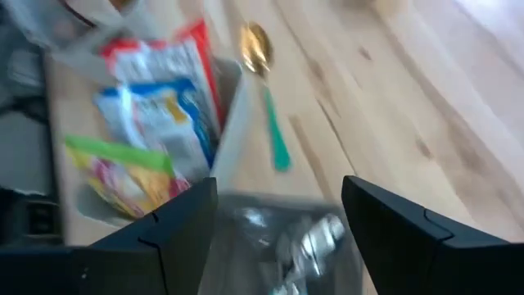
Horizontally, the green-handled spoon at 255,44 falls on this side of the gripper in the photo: left
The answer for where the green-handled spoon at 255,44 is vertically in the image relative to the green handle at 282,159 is up.
